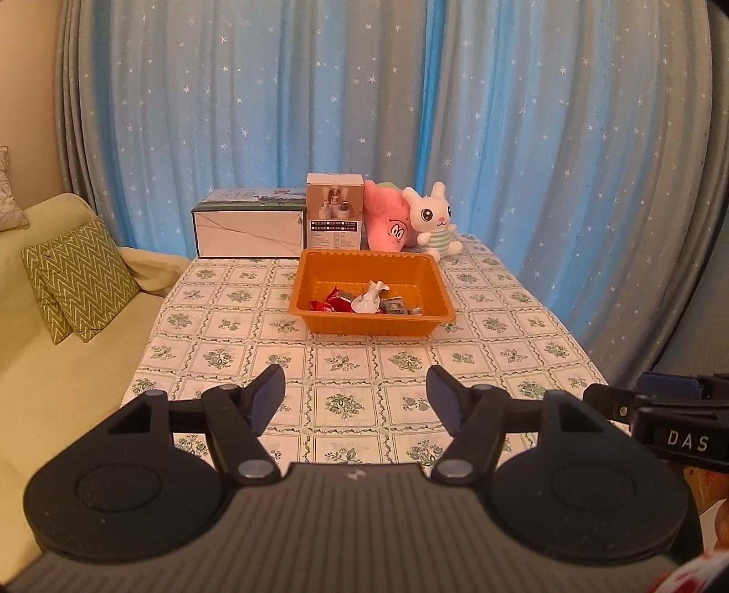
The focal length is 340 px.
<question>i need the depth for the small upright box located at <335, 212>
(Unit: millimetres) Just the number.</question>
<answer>794</answer>
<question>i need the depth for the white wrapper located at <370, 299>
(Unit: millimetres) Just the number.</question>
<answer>632</answer>
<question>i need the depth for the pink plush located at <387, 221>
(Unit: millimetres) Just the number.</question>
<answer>828</answer>
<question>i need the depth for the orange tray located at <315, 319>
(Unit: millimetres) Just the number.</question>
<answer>560</answer>
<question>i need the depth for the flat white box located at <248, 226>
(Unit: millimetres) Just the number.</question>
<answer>770</answer>
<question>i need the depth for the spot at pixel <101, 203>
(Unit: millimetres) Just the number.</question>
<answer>1191</answer>
